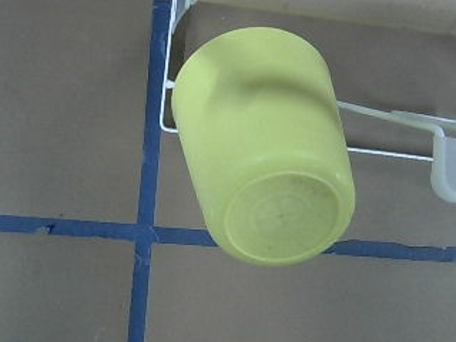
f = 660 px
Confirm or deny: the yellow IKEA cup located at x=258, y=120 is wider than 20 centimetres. no
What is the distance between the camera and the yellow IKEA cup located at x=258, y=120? Its depth is about 249 millimetres.
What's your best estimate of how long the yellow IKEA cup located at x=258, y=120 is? It comes to about 102 millimetres.
